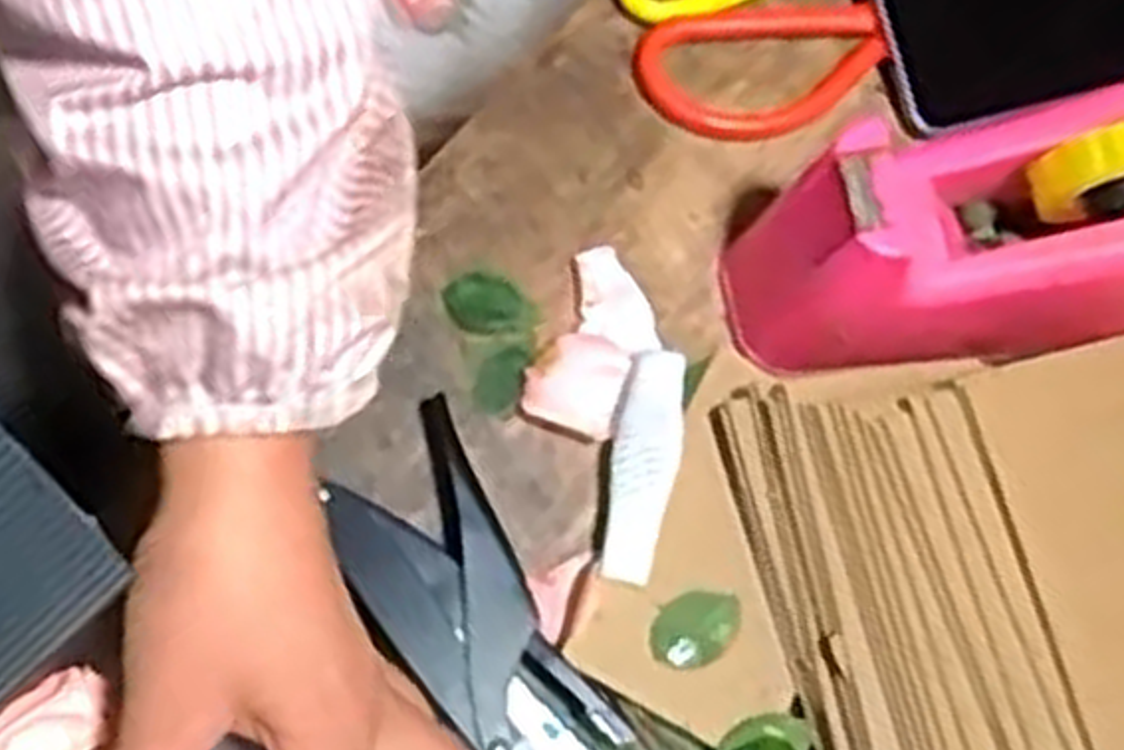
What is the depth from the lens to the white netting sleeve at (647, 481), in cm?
57.3
